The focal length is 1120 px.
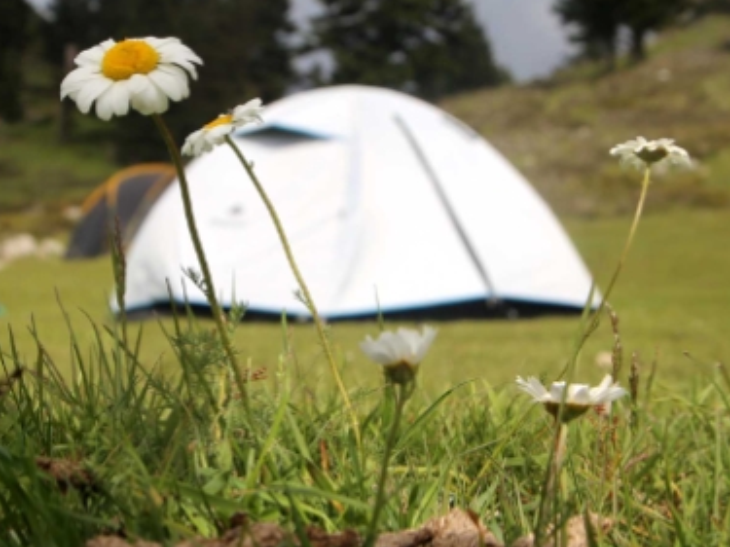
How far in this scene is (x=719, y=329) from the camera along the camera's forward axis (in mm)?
6274

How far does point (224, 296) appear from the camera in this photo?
7136mm

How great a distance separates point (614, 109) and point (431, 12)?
47.2 feet

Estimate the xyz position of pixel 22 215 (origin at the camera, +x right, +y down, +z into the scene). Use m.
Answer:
(-5.91, -1.00, 18.85)

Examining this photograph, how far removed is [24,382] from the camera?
4.09 feet

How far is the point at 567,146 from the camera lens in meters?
23.5

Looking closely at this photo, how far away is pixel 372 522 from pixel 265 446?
0.84 feet

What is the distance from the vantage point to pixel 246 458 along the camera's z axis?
44.6 inches

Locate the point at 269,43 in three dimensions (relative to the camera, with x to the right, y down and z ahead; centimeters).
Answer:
(-369, -890, 4301)

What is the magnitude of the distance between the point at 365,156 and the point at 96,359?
18.4 ft

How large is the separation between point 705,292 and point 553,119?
1994cm

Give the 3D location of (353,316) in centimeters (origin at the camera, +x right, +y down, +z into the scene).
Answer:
(-7, 25, 658)

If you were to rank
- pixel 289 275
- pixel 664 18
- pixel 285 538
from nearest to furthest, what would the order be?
pixel 285 538 < pixel 289 275 < pixel 664 18

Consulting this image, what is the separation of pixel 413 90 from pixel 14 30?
18.3 metres

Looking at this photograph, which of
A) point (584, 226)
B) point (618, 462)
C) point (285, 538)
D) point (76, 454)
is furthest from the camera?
point (584, 226)

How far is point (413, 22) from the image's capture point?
40.2 metres

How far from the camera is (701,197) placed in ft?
54.1

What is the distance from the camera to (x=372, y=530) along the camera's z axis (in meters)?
0.86

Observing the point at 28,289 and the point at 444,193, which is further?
the point at 28,289

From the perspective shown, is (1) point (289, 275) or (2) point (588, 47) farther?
(2) point (588, 47)

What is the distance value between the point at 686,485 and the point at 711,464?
0.54 ft

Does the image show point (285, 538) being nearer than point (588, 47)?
Yes

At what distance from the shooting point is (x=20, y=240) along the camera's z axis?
15463mm
